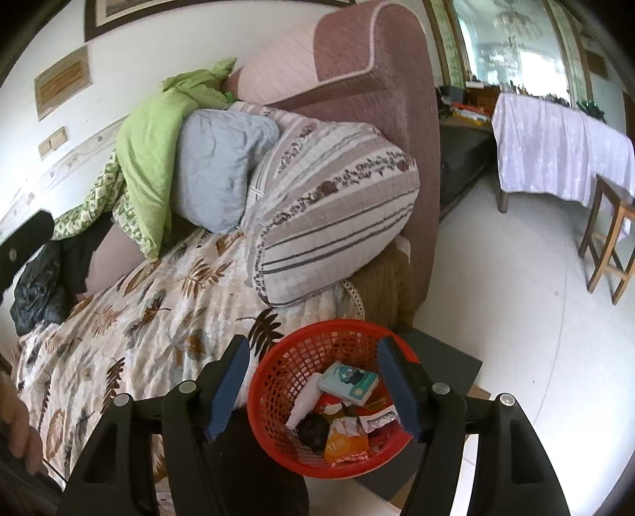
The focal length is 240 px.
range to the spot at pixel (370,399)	31cm.
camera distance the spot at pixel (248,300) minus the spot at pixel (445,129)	-105cm.
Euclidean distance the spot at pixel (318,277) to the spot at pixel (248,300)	15cm.
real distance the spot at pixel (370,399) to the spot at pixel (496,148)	219cm.
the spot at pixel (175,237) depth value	77cm.
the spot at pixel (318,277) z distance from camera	35cm.
